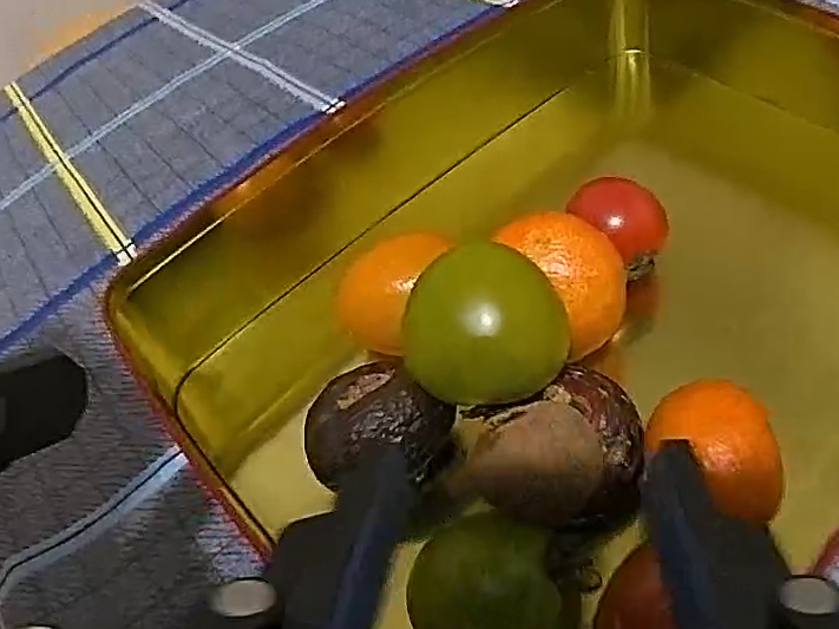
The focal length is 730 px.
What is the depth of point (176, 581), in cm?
16.8
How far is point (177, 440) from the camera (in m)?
0.138
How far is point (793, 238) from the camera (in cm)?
22.6
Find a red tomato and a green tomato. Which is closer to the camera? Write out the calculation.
Red tomato: at (620, 215), depth ≈ 20.4 cm
Green tomato: at (484, 321), depth ≈ 15.1 cm
Comparison: 15.1 < 20.4
Closer to the camera: green tomato
